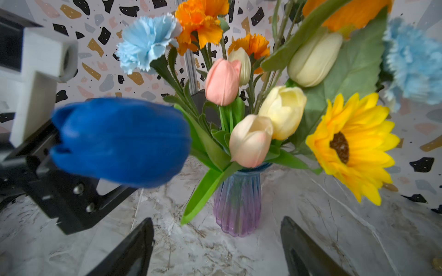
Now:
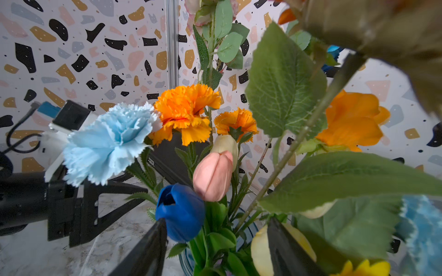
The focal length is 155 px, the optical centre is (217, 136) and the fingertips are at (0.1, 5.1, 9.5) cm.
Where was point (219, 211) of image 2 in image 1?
[237, 109]
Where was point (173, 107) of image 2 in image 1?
[188, 8]
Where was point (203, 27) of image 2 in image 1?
out of view
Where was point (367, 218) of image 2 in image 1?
[360, 63]
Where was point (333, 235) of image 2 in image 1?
[332, 94]
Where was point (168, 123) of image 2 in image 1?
[186, 23]
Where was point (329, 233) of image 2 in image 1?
[329, 94]
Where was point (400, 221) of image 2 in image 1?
[385, 47]
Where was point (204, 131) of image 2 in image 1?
[216, 33]
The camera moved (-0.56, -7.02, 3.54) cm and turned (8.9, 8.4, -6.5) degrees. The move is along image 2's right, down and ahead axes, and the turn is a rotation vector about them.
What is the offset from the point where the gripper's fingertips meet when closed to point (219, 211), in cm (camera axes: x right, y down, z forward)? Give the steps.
Same point in image 1: (237, 109)
Lens distortion: small
Corrected for the turn = (237, 109) rotated by (-8.9, -8.4, 6.5) degrees = (216, 135)
Parallax in y = 135 − 211 = -76 px
Pixels from centre = 135 − 136 = -1 px
Depth = (focal length × move down − pixels from centre × move ahead) / parallax = (155 × (-7.02) − (-1) × 3.54) / (-76) = (-1088.1 − (-3.54)) / (-76) = -1084.56 / (-76) = 14.3 cm
Right of the camera ≈ 0.2 cm
Down from the camera ≈ 6.4 cm
From the fingertips = (right, down, depth) − fingertips = (0.2, 6.4, 14.3) − (0.1, 5.1, 9.5) = (0.1, 1.3, 4.8) cm
Would the fingertips close on that exact spot? no
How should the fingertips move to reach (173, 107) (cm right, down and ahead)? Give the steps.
Same point in image 1: (188, 8)
Lens distortion: small, but non-square pixels can throw off triangulation
Depth ≈ 12.1 cm
Right of the camera = (x − centre x) × depth / focal length = (173 − 217) × 12.1 / 155 = -3.4 cm
Down from the camera = (y − centre y) × depth / focal length = (107 − 136) × 12.1 / 155 = -2.3 cm
From the fingertips = (right, down, depth) − fingertips = (-3.4, -2.3, 12.1) − (0.1, 5.1, 9.5) = (-3.5, -7.4, 2.6) cm
Would the fingertips close on that exact spot? no
